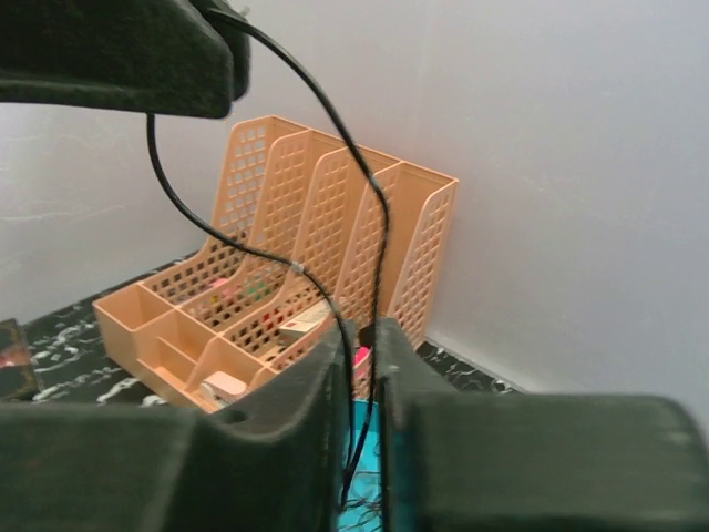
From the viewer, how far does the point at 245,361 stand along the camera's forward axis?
574 mm

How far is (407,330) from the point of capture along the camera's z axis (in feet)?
2.21

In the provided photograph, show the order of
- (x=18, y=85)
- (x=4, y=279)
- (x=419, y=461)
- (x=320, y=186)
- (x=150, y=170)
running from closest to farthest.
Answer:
(x=419, y=461) < (x=18, y=85) < (x=320, y=186) < (x=4, y=279) < (x=150, y=170)

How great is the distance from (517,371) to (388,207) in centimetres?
31.0

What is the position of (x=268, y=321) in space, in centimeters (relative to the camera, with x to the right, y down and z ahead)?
(-11.8, 7.8, 67.8)

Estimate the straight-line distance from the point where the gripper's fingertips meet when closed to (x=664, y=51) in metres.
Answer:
0.50

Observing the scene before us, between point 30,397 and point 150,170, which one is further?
point 150,170

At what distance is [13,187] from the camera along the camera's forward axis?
26.49 inches

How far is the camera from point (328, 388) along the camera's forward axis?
0.09 metres

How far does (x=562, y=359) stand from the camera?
2.110ft

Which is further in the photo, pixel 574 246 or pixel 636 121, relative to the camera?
pixel 574 246

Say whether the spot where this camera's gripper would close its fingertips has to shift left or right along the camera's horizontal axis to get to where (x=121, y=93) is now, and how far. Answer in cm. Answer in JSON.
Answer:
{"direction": "left", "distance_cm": 4.1}

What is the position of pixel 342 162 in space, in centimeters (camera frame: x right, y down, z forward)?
(-1.5, -14.2, 66.5)

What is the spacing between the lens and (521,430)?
31 millimetres

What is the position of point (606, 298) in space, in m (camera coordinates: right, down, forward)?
(0.317, 0.041, 0.580)

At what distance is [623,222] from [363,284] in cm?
34.2

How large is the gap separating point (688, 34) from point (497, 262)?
329mm

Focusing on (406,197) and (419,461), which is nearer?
(419,461)

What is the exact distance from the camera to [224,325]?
721mm

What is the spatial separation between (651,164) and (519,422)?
0.58m

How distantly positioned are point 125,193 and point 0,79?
0.79 m

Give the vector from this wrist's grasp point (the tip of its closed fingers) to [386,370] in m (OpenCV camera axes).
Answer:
(0.004, 0.002, -0.053)

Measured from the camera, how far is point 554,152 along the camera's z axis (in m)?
0.56

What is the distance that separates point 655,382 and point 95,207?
83.7 centimetres

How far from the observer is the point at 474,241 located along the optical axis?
66.6 cm

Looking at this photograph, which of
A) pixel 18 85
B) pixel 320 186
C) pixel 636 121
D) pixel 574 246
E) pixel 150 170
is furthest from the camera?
pixel 150 170

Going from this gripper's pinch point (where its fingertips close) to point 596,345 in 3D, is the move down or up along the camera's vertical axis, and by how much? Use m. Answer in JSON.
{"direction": "down", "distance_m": 0.085}
